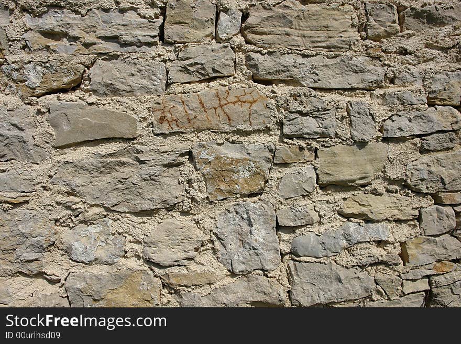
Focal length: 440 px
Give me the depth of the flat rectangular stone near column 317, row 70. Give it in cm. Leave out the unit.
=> 135.0
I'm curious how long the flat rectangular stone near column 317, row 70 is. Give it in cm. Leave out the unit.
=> 42.0
